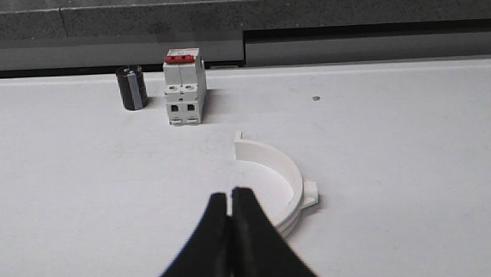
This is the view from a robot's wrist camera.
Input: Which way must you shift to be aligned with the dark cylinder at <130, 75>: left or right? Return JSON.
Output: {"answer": "left"}
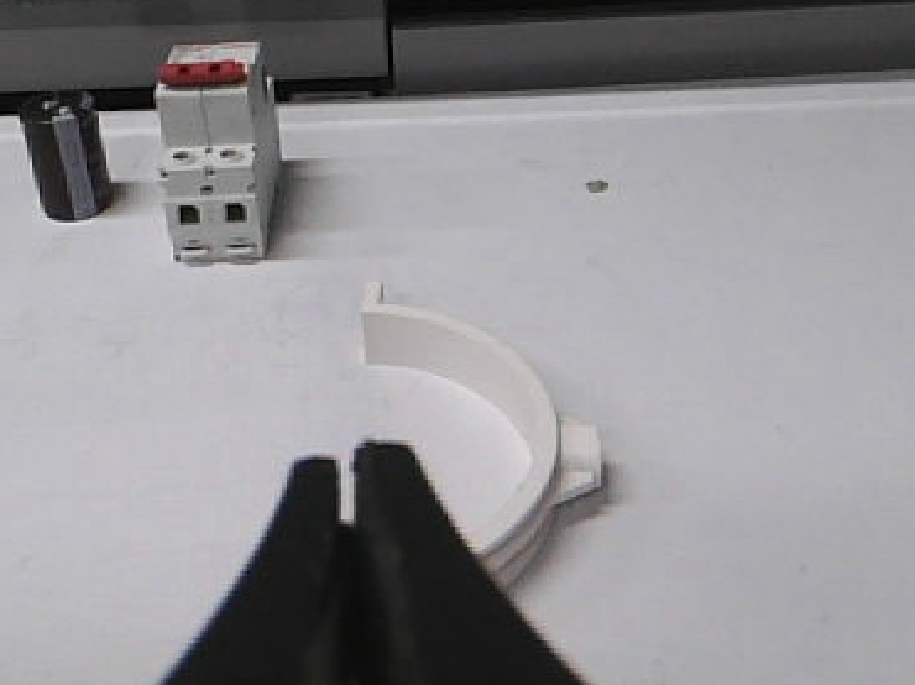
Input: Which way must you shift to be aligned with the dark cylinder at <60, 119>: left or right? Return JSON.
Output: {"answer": "left"}
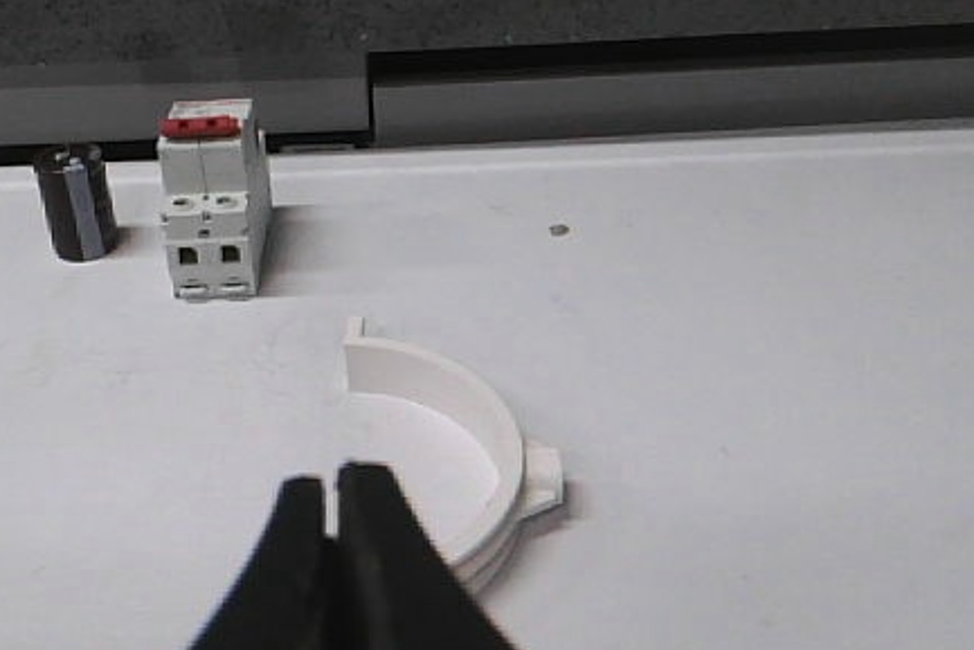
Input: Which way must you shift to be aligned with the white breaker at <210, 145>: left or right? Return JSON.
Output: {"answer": "left"}
